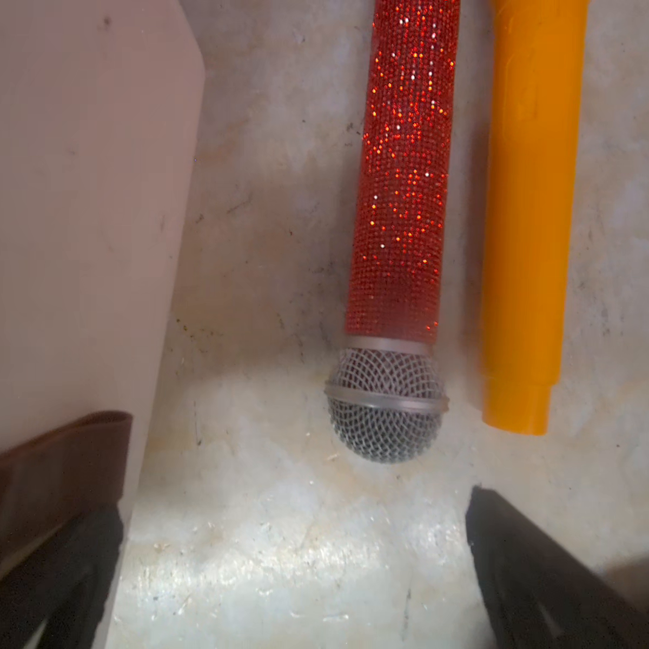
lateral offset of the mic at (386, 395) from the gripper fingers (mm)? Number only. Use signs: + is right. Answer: 35
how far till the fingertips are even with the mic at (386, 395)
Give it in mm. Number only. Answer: 48
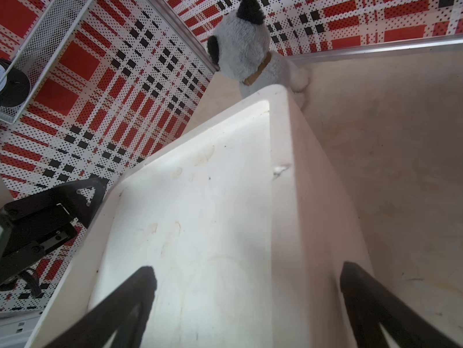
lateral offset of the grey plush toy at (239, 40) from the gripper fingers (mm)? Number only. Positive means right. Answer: -16
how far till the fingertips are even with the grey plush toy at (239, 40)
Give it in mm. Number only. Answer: 349
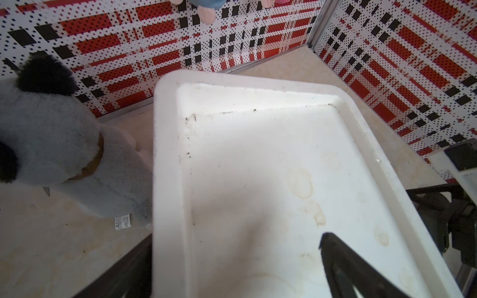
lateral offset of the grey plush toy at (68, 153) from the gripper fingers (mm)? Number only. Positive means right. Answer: -202
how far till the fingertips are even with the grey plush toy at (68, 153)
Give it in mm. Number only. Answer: 109
